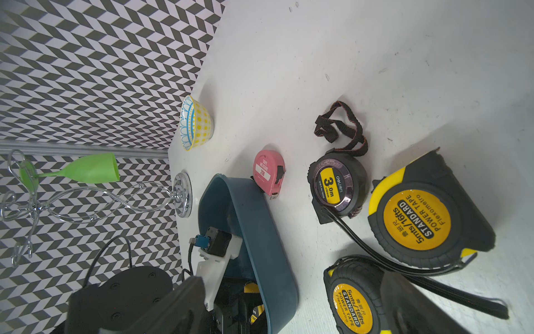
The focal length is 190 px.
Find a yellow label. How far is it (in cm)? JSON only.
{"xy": [337, 185], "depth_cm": 17.4}
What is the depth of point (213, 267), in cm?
24.6
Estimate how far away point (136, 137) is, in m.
0.691
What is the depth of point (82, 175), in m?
0.481
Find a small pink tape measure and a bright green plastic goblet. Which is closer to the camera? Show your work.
Small pink tape measure: pixel (269, 173), depth ≈ 27.0 cm
Bright green plastic goblet: pixel (89, 171), depth ≈ 48.9 cm
Comparison: 27.0 < 48.9
Answer: small pink tape measure
